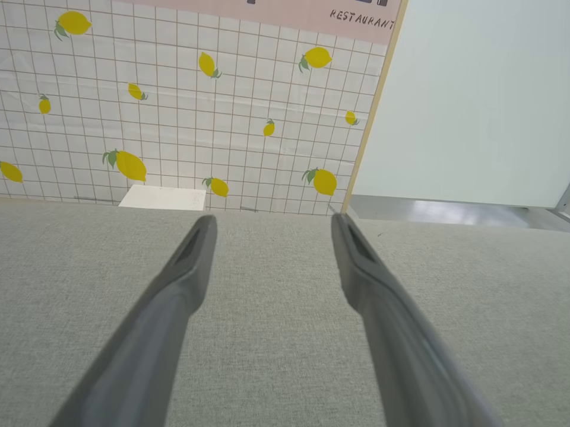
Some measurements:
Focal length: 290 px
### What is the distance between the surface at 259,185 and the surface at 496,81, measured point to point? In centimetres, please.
89.2 cm.

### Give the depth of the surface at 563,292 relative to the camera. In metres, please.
0.359 m.

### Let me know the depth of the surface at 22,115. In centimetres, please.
66.2 cm.

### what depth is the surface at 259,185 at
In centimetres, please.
87.4 cm.

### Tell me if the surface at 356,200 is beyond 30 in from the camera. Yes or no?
Yes.

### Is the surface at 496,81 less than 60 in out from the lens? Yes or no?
Yes.

